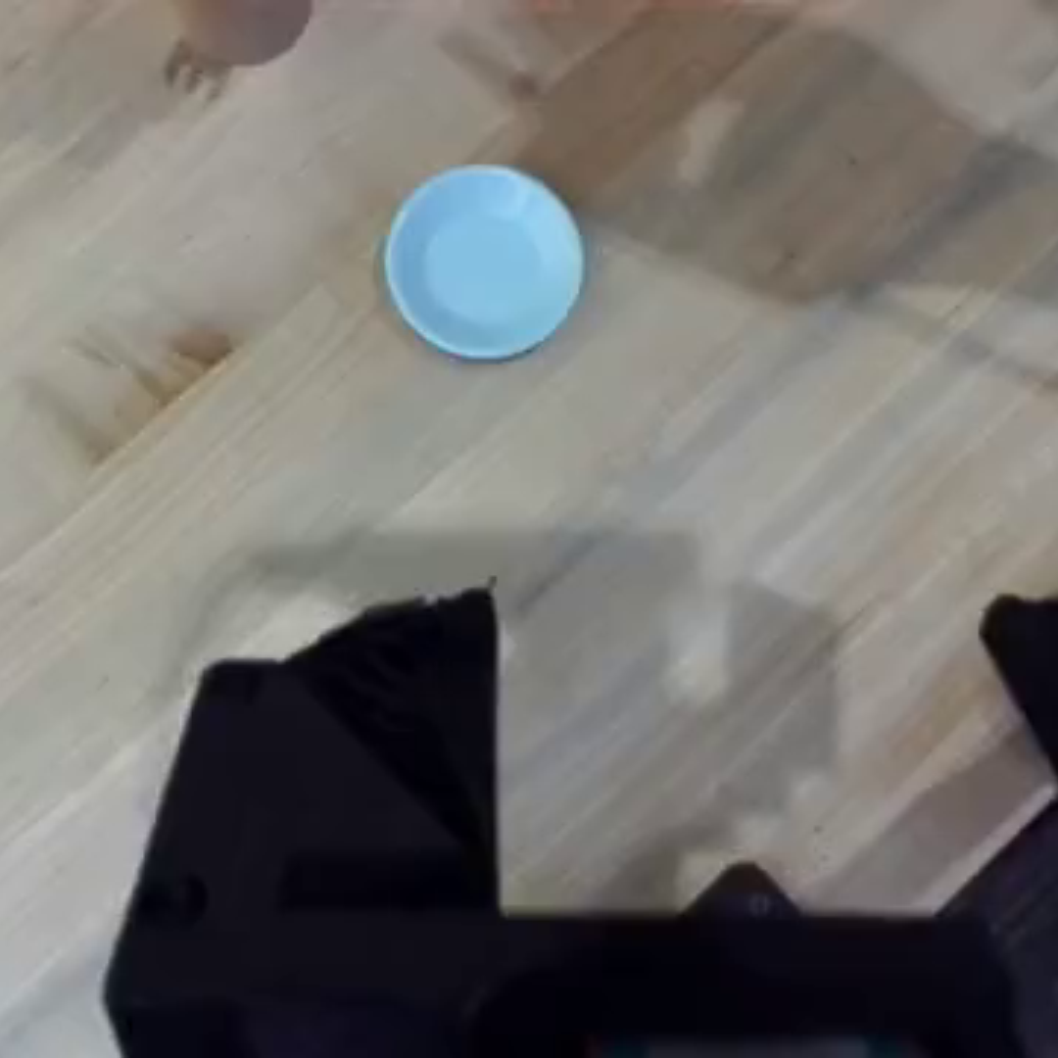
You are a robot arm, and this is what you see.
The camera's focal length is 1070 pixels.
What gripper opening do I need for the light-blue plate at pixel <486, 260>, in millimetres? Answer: The width of the light-blue plate at pixel <486, 260> is 81 millimetres.
